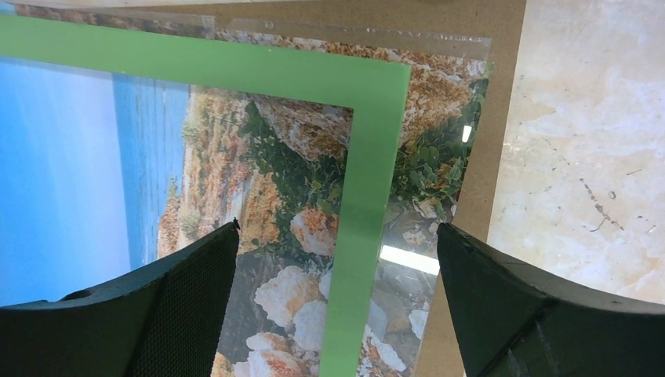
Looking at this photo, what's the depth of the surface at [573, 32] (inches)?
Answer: 5.5 in.
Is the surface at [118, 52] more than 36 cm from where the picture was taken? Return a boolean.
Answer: False
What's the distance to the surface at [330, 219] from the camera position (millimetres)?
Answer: 189 mm.
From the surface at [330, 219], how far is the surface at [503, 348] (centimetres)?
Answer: 11.4 cm.
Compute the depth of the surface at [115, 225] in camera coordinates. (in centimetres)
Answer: 22.7 cm.
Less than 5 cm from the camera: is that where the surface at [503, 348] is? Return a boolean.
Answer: False
